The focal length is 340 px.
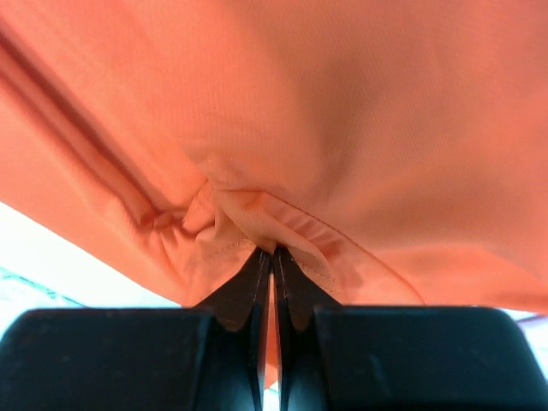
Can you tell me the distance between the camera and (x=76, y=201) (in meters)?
0.151

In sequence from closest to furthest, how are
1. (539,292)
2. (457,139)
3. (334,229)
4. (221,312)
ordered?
(221,312) < (457,139) < (334,229) < (539,292)

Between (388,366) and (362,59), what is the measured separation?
0.097m

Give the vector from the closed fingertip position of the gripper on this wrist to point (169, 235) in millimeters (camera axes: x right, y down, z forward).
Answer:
(-48, -6, 10)

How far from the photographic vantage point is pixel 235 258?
15.9 centimetres

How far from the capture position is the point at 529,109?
0.375 feet

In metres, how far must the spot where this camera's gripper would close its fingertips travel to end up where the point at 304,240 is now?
0.015

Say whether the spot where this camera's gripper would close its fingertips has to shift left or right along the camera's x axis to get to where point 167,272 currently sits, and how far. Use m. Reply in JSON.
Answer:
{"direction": "left", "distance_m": 0.054}

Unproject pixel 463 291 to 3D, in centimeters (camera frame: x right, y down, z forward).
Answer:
(11.4, 5.2, 19.7)

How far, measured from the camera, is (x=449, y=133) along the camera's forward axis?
0.123m

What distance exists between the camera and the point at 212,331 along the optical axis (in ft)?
0.127

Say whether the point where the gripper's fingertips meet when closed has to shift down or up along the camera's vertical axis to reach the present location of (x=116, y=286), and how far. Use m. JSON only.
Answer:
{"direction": "down", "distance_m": 0.035}

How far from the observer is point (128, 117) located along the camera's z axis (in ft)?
0.411

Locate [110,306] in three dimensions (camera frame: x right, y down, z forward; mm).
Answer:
(-120, 76, 250)

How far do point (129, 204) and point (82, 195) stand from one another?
1.9 centimetres

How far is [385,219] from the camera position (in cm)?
15.4

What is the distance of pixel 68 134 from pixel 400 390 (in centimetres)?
13.7

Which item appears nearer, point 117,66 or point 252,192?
point 117,66

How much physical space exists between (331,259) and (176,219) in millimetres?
79

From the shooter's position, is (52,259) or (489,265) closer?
(489,265)

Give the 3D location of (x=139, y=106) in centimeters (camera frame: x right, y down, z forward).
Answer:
(-4.7, -3.5, 12.1)

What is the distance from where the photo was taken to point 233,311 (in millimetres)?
75

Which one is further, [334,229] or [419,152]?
[334,229]

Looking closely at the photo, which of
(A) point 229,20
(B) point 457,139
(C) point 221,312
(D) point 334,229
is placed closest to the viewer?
(C) point 221,312

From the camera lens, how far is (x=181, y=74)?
0.360 feet

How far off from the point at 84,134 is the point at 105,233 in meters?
0.056

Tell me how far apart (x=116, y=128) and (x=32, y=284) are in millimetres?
164
